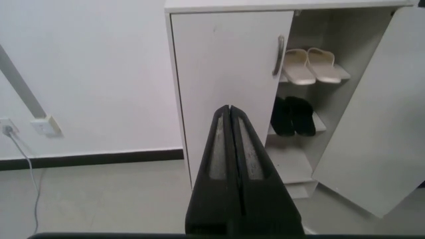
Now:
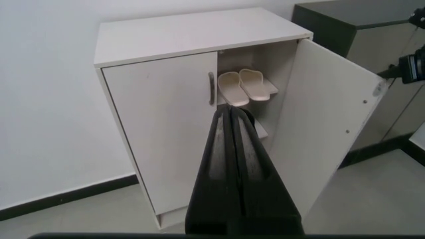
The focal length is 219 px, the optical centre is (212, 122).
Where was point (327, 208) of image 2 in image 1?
[385, 228]
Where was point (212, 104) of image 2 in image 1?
[274, 76]
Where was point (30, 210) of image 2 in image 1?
[82, 165]
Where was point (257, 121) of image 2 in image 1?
[315, 112]
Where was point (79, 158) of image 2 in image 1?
[130, 123]
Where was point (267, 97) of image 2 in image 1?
[339, 80]
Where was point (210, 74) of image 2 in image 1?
[280, 38]
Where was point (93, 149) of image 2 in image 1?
[144, 116]
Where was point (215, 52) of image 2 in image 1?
[292, 11]
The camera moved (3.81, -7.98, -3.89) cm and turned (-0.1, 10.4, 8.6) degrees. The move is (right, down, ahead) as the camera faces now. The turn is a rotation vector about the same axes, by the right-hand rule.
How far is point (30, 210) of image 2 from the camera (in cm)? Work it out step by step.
Same point in image 1: (82, 165)
Lens distortion: small
Corrected for the turn = (82, 165) rotated by (0.1, -10.4, -8.6) degrees = (31, 195)
Shift in y = 195 - 210 = -15 px
Pixels from centre = 195 - 122 = 73 px
Depth = (focal length * move down - pixels from centre * move ahead) / shift = (219 * (-7.98) - 73 * (-3.89)) / (-15) = (-1747.62 - (-283.97)) / (-15) = -1463.65 / (-15) = 97.6 cm
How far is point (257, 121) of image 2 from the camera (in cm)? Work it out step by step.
Same point in image 1: (315, 112)
Lens distortion: small
Corrected for the turn = (315, 112) rotated by (0.1, -10.4, -8.6) degrees = (268, 101)
Shift in y = 101 - 121 = -20 px
Pixels from centre = 101 - 122 = -21 px
Depth = (focal length * move down - pixels from centre * move ahead) / shift = (219 * (-7.98) - (-21) * (-3.89)) / (-20) = (-1747.62 - 81.69) / (-20) = -1829.31 / (-20) = 91.5 cm
